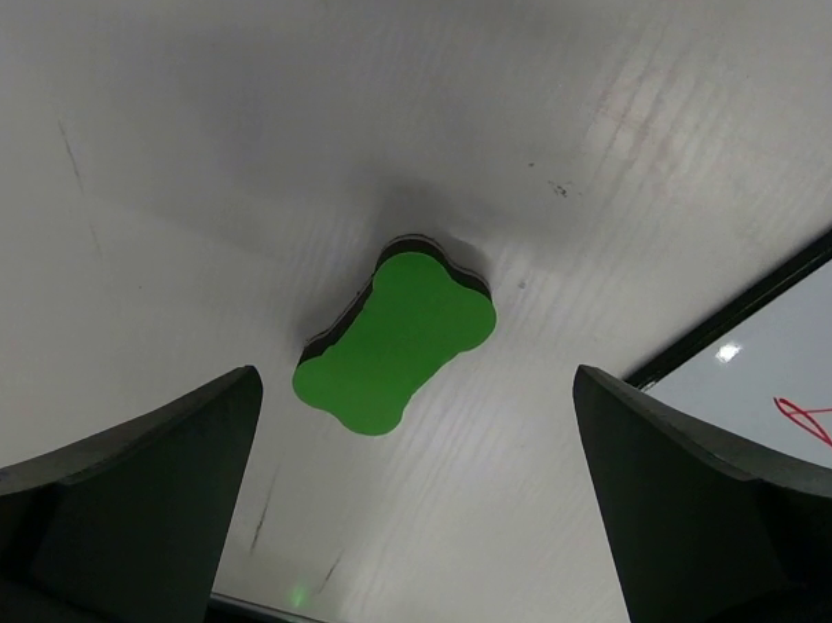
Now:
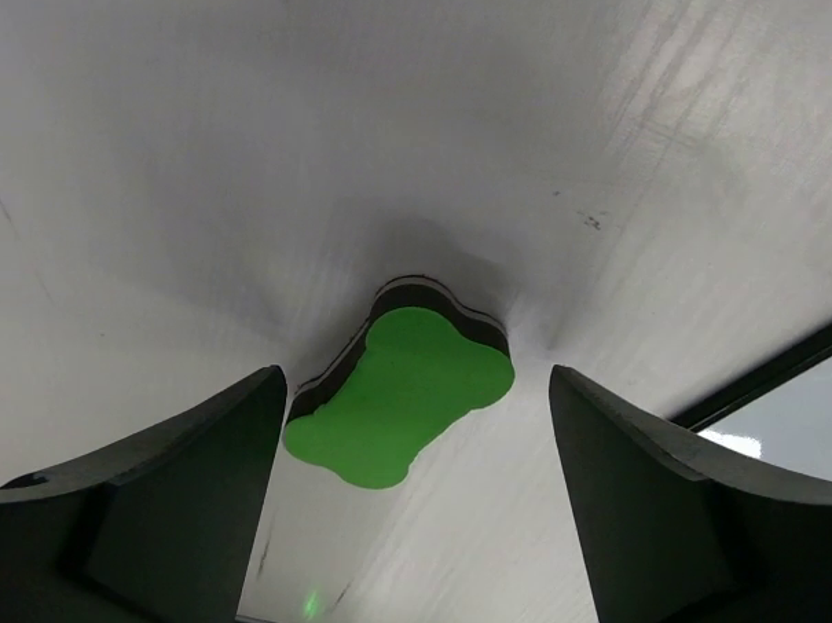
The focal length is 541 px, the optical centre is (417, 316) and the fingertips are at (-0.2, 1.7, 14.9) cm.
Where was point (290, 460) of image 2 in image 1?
[298, 404]
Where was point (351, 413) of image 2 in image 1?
[355, 353]
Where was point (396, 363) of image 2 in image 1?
[396, 306]
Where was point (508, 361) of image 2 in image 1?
[490, 305]
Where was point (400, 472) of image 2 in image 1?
[395, 417]
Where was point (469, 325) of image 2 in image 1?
[458, 275]
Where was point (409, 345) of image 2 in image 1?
[408, 288]
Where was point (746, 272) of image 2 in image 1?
[684, 237]
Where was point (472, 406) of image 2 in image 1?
[459, 349]
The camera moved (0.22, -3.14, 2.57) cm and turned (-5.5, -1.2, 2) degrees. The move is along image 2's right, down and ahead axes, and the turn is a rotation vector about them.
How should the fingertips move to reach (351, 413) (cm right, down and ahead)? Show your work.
In image 1: (355, 353)
Lens distortion: small
With the camera's turn undone = (355, 353) rotated by (5.5, 1.2, -2) degrees = (367, 303)
Disparity in y = 303 - 413 = -110 px
Pixels from centre = 303 - 316 = -13 px
Depth = (focal length * move down - pixels from centre * move ahead) / disparity = (541 * (-3.14) - (-13) * 2.57) / (-110) = (-1698.74 - (-33.41)) / (-110) = -1665.33 / (-110) = 15.1 cm
Right of the camera = (x - centre x) * depth / focal length = (351 - 417) * 15.1 / 541 = -1.8 cm
Down from the camera = (y - centre y) * depth / focal length = (413 - 316) * 15.1 / 541 = 2.7 cm
Offset = (right, down, depth) - fingertips = (-1.8, 2.7, 15.1) - (-0.2, 1.7, 14.9) = (-1.6, 1.0, 0.2) cm
Between the fingers? yes
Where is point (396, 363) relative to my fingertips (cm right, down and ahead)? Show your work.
In image 1: (396, 306)
Lens distortion: small
With the camera's turn undone = (396, 306) rotated by (5.5, 1.2, -2) degrees = (406, 254)
Disparity in y = 254 - 363 = -109 px
Pixels from centre = 254 - 316 = -62 px
Depth = (focal length * move down - pixels from centre * move ahead) / disparity = (541 * (-3.14) - (-62) * 2.57) / (-109) = (-1698.74 - (-159.34)) / (-109) = -1539.4 / (-109) = 14.1 cm
Right of the camera = (x - centre x) * depth / focal length = (396 - 417) * 14.1 / 541 = -0.5 cm
Down from the camera = (y - centre y) * depth / focal length = (363 - 316) * 14.1 / 541 = 1.2 cm
Offset = (right, down, depth) - fingertips = (-0.5, 1.2, 14.1) - (-0.2, 1.7, 14.9) = (-0.3, -0.5, -0.8) cm
Between the fingers? yes
